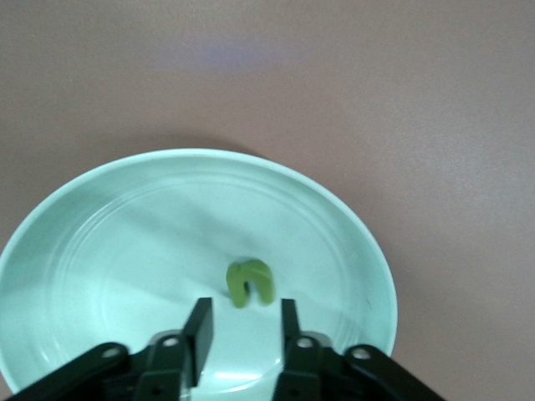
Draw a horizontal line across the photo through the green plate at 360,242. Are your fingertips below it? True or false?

true

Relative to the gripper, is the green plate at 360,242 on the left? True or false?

false

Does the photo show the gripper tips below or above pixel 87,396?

above

